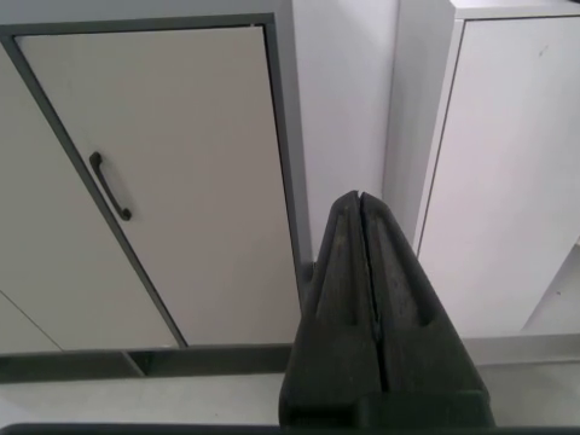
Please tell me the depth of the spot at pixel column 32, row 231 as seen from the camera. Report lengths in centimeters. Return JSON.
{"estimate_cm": 55.4}

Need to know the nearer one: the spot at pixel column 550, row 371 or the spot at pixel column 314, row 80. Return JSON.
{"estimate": "spot at pixel column 314, row 80"}

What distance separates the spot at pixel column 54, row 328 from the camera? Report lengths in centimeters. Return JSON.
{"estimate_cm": 72.8}

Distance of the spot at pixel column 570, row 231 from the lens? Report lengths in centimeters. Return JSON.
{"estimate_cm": 51.9}

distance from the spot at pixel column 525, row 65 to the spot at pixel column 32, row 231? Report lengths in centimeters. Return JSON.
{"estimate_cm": 62.2}

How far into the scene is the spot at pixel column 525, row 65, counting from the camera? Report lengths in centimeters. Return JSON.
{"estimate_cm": 36.4}

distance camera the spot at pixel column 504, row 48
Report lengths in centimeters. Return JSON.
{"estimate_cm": 35.4}

